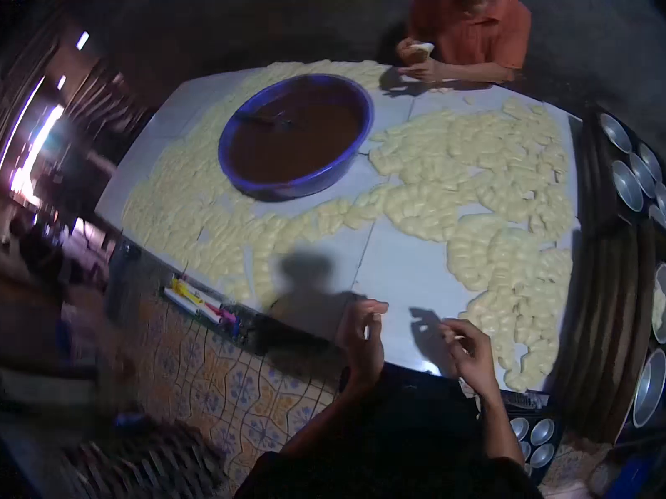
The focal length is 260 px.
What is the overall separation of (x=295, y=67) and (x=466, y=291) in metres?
1.113

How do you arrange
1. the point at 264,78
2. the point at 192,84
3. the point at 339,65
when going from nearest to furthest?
the point at 339,65, the point at 264,78, the point at 192,84

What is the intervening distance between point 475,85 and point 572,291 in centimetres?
74.1

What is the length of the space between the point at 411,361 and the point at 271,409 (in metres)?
1.234

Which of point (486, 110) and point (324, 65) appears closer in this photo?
point (486, 110)

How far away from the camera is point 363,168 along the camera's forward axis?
659mm

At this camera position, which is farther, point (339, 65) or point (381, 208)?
point (339, 65)

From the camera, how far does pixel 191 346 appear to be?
156.1cm

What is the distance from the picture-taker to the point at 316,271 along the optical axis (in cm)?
60.3

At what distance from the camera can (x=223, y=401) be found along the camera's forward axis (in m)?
1.367

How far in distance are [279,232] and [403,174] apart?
353 millimetres

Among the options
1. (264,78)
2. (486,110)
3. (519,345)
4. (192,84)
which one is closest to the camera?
(519,345)

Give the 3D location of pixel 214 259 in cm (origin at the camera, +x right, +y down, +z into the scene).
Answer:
(-32.9, 2.7, 65.8)

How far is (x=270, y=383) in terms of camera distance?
1.388 m

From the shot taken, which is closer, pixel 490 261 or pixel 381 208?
pixel 490 261

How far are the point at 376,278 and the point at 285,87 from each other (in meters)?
0.612

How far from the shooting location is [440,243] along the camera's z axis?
552 millimetres

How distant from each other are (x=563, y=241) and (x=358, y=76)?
867 millimetres

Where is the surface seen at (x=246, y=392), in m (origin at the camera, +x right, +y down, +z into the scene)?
(-0.566, 0.909, 1.383)

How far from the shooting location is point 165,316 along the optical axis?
166.0 centimetres

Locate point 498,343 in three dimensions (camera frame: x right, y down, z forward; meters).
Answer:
(0.362, 0.209, 0.451)

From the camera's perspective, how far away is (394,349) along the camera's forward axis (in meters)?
0.517

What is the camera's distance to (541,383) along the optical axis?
396 millimetres
